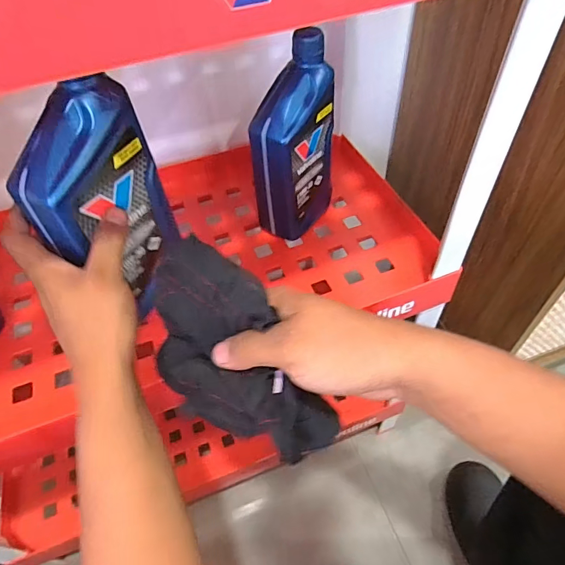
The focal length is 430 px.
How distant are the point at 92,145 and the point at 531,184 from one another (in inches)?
18.93

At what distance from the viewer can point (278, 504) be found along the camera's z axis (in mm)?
766

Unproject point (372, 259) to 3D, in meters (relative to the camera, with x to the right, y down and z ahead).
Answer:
(0.115, -0.030, 0.545)

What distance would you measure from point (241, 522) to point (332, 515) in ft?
0.531

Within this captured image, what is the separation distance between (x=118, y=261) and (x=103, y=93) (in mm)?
124

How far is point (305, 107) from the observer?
455 mm

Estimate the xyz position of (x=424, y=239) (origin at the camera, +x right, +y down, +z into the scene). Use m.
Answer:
(0.184, -0.057, 0.554)

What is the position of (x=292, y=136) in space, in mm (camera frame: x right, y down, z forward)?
(11, -157, 458)

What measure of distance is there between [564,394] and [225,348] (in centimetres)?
20.6

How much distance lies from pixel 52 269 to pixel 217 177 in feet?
1.231

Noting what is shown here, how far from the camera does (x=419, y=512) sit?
0.775 metres

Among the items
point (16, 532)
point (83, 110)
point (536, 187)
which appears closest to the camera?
point (83, 110)

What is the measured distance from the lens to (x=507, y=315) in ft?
2.027

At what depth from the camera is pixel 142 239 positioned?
0.382 m

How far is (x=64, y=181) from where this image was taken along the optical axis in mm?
304

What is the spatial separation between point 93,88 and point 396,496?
807mm

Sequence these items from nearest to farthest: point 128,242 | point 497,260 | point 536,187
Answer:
point 128,242 < point 536,187 < point 497,260

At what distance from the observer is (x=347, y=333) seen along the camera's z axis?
250 millimetres

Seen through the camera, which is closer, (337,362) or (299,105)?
(337,362)

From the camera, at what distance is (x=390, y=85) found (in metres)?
0.721

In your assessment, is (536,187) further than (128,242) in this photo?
Yes

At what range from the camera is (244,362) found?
27.4cm
